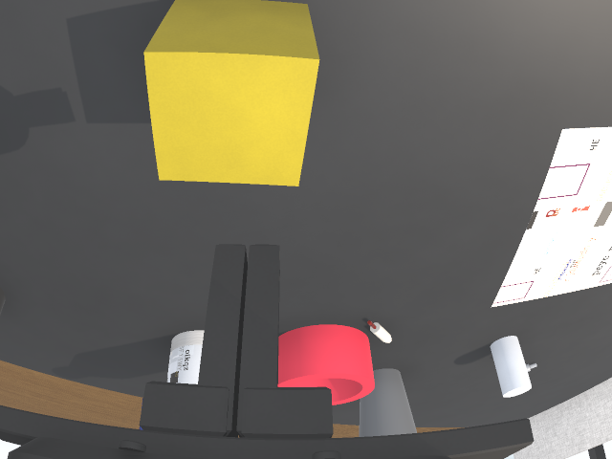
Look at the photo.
left or right of the jaws: point column 77, row 130
left
Determine the axial distance between the fingertips and the plug located at column 380, row 332. (in centimeters) Leave out the unit.
11.0
Compared with the jaws, is the cylinder located at column 511, row 366 on the left or the right?
right
I need the distance from the fingertips to the cup located at column 385, row 406. (in centimeters) Leave out the unit.
39.2
aim check on the cube located at column 231, row 91, tolerance 1 centimetre
Answer yes or no.
No
Should the TCP slide left or right to align with the plug located at column 380, row 332?
right
